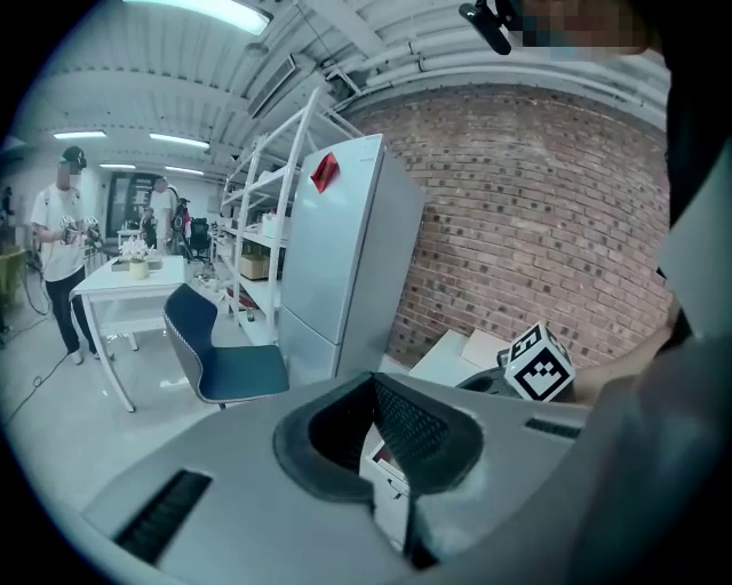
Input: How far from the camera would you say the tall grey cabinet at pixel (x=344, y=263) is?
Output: roughly 63.3 centimetres
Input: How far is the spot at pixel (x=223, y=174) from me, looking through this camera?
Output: roughly 271.9 centimetres
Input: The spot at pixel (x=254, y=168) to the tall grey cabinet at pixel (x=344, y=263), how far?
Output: roughly 155.3 centimetres
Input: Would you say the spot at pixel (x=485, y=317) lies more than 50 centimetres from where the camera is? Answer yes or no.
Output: yes
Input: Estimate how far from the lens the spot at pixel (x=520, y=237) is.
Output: roughly 71.2 centimetres
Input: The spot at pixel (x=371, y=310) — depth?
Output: roughly 83.9 centimetres
